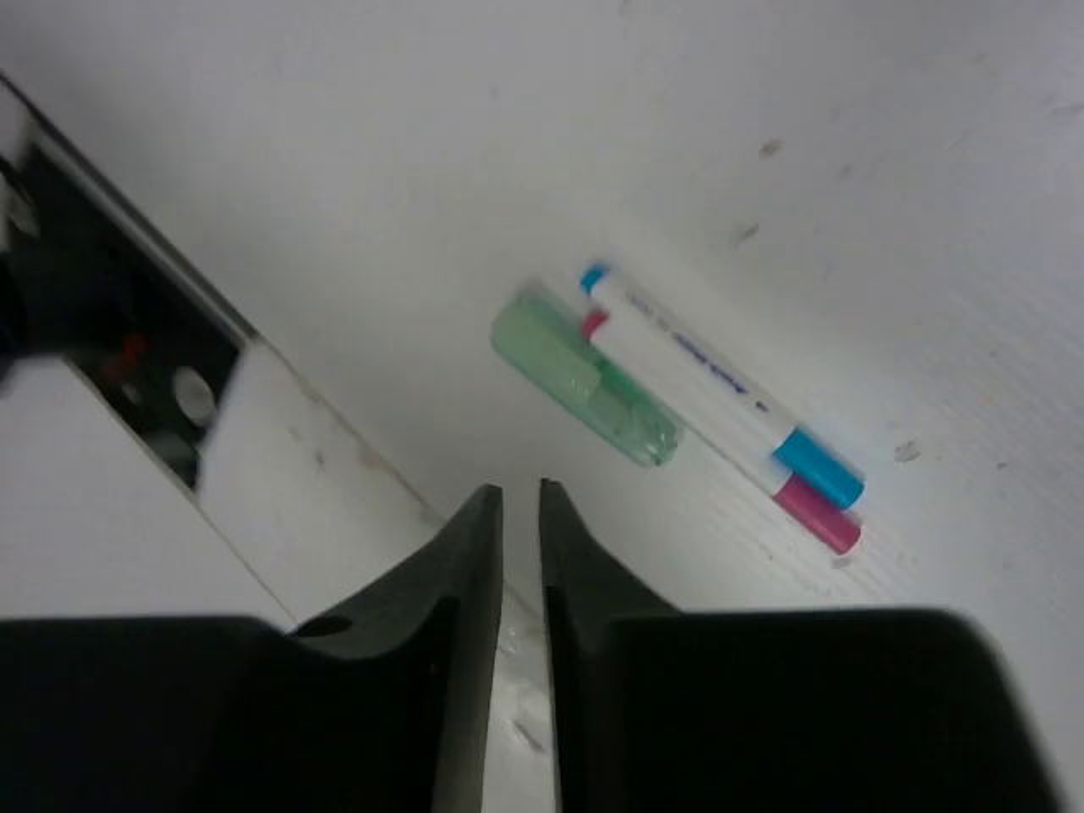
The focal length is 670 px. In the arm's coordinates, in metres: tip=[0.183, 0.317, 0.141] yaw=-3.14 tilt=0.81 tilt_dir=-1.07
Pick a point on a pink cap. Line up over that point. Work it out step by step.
Pink cap: pixel (834, 525)
Spot straight below the gripper: (665, 412)
Offset right in the picture ≈ 0.060 m
Offset up in the picture ≈ -0.034 m
Picture right, in the arm's axes = (cos(yaw), sin(yaw)) = (cos(-3.14), sin(-3.14)) = (-1.000, -0.002)
Picture up, in the arm's axes = (-sin(yaw), cos(yaw)) = (0.002, -1.000)
Move = offset right * picture right + offset up * picture up = 0.060 * (-1.000, -0.002) + (-0.034) * (0.002, -1.000) = (-0.060, 0.034) m
Target = tip + move = (0.183, 0.317) + (-0.060, 0.034) = (0.123, 0.351) m
Length of the move = sqrt((-0.060)^2 + 0.034^2) = 0.069 m
Lined up before moving (within 0.02 m)? 0.069 >= 0.02, so no
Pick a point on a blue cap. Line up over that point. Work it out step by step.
Blue cap: pixel (800, 453)
Spot straight below the gripper: (665, 412)
Offset right in the picture ≈ 0.048 m
Offset up in the picture ≈ -0.010 m
Picture right, in the arm's axes = (cos(yaw), sin(yaw)) = (cos(-3.14), sin(-3.14)) = (-1.000, -0.002)
Picture up, in the arm's axes = (-sin(yaw), cos(yaw)) = (0.002, -1.000)
Move = offset right * picture right + offset up * picture up = 0.048 * (-1.000, -0.002) + (-0.010) * (0.002, -1.000) = (-0.048, 0.010) m
Target = tip + move = (0.183, 0.317) + (-0.048, 0.010) = (0.135, 0.327) m
Length of the move = sqrt((-0.048)^2 + 0.010^2) = 0.049 m
Lined up before moving (within 0.02 m)? 0.049 >= 0.02, so no
